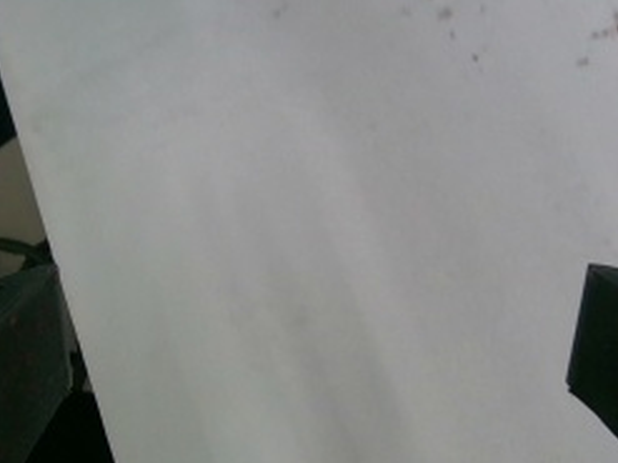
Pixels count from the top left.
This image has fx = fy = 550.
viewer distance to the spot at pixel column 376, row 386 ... 20 cm
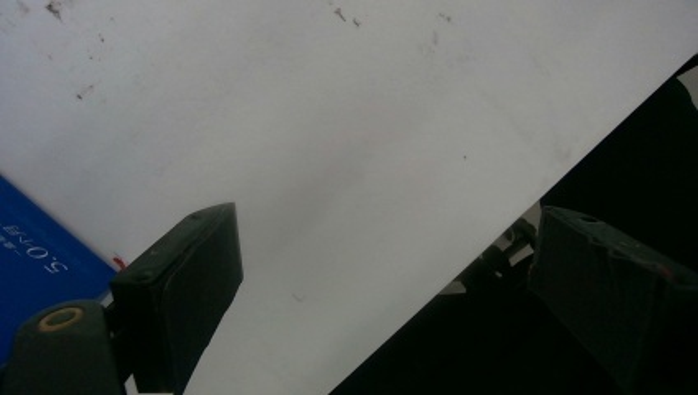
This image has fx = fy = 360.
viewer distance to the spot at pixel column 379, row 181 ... 21 cm
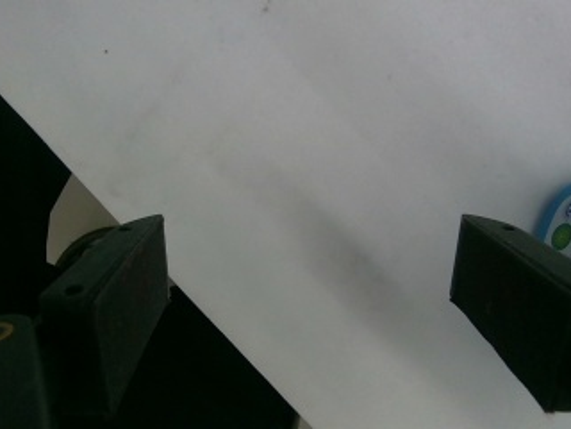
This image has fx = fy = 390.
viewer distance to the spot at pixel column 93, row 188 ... 19 cm
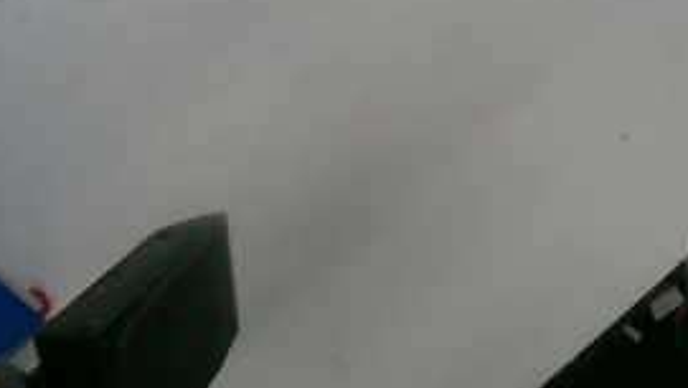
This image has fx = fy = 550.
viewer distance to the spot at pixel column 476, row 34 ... 19 cm
